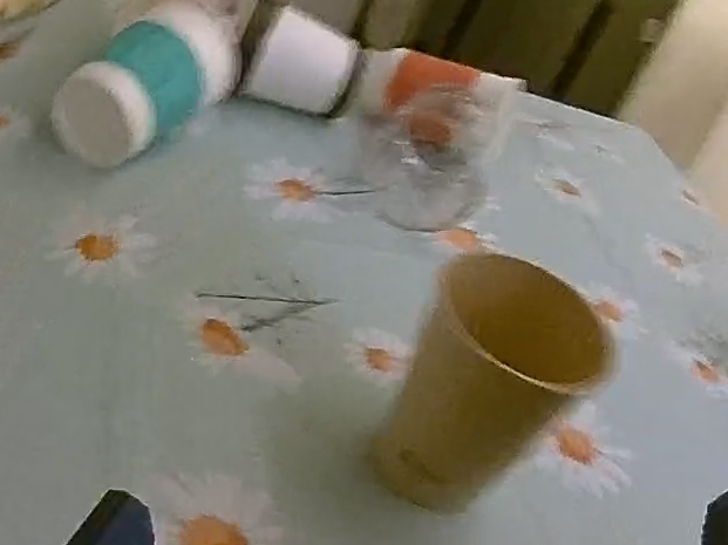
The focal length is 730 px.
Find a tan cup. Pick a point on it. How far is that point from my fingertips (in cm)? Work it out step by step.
Where the fingertips would meet: at (431, 490), depth: about 13.1 cm
Tan cup: at (484, 403), depth: about 23.8 cm
Ahead = object depth - fingertip depth = 23.8 - 13.1 = 10.7 cm
Right of the fingertips: about 1.7 cm
Down from the fingertips: about -0.1 cm
Total distance = sqrt(ahead^2 + right^2 + down^2) = sqrt(10.7^2 + 1.7^2 + (-0.1)^2) = 10.8 cm
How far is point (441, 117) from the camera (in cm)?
45.4
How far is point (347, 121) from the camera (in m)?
0.506
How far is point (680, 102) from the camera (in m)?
1.326
